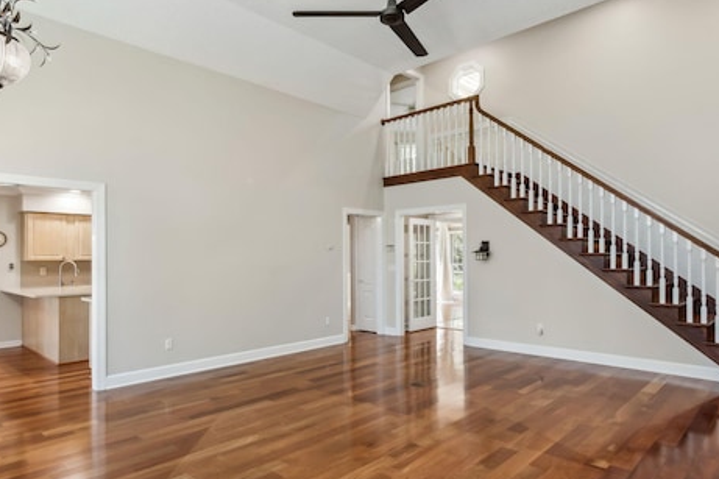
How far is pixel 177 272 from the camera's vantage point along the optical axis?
5.37m

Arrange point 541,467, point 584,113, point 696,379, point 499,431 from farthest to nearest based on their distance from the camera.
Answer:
point 584,113, point 696,379, point 499,431, point 541,467

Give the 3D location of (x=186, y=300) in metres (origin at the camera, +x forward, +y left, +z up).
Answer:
(5.44, 2.05, -0.73)

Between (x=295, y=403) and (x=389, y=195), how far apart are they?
4448 millimetres

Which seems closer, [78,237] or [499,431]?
[499,431]

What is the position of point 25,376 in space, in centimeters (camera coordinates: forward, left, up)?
(551, 396, -164)

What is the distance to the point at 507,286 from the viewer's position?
637 cm

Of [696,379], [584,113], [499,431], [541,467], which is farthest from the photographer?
[584,113]

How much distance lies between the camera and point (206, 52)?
542cm

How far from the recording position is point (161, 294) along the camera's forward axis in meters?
5.25

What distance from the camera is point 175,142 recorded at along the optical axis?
5413 millimetres

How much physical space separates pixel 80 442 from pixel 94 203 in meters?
2.44

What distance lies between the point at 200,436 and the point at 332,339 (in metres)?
3.51

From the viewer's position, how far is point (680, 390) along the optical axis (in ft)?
14.2

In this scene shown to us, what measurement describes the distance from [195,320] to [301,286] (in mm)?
1617

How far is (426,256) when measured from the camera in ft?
27.4

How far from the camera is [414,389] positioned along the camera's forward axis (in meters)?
4.61

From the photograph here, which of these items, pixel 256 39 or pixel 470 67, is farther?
pixel 470 67

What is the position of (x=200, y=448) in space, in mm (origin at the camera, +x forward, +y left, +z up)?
(3302, 1152, -1524)

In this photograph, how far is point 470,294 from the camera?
6735 millimetres

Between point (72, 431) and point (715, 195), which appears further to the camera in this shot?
point (715, 195)

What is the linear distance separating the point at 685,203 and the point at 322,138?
5101mm

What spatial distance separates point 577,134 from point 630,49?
4.24 feet
